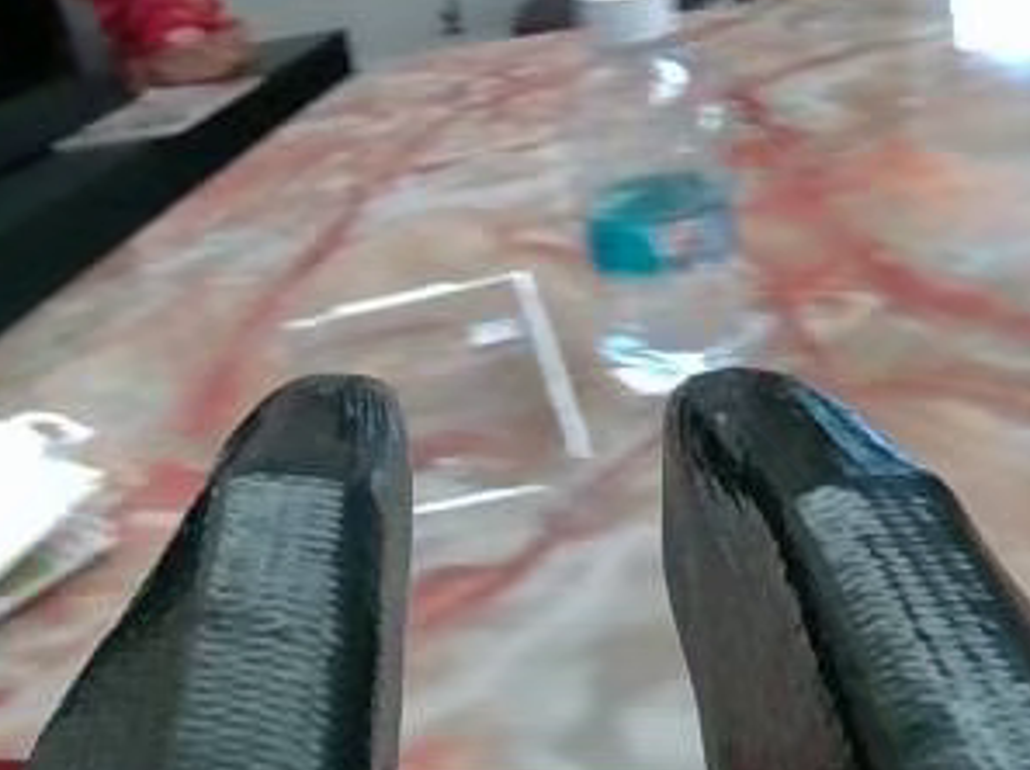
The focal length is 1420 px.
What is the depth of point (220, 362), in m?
0.591
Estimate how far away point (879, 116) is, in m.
0.730
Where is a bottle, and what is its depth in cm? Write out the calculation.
Position in the image: (677, 320)
Opposite edges: (584, 195), (727, 170)
Size in the image = √((727 - 584)² + (195 - 170)²) = 145 px
True size ≈ 4.7 cm
Distance = focal length · true size / size in the image = 1420 · 4.7 / 145 = 46.0 cm
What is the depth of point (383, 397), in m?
0.093
